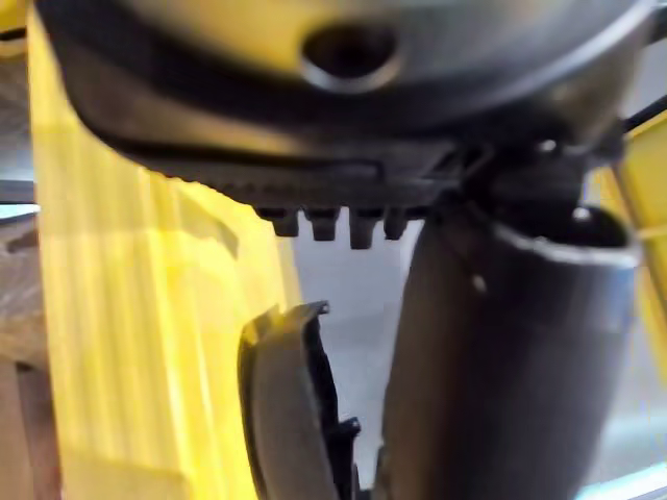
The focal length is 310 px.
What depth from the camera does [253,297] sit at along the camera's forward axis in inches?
4.74

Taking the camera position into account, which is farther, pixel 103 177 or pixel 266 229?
pixel 266 229

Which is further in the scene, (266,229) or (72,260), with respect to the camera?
(266,229)

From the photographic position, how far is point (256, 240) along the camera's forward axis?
0.142 m

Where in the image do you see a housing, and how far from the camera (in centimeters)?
[293, 407], 9.8 centimeters

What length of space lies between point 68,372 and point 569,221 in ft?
0.385

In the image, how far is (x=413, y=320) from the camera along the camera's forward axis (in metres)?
0.064

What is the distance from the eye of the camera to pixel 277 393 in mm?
98

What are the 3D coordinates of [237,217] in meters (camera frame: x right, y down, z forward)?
(-0.045, -0.020, 0.126)

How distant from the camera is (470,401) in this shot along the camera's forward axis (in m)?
0.054

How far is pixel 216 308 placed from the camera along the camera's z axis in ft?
0.304

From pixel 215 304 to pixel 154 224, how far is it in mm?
27

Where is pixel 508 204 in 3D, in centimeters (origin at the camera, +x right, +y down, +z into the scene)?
(2.8, -1.1, 5.4)

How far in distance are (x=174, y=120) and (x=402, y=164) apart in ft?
0.123

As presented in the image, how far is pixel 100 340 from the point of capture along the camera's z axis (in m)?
0.079

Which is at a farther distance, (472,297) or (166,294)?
(166,294)

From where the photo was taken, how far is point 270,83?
0.148 ft

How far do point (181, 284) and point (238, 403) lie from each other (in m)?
0.041
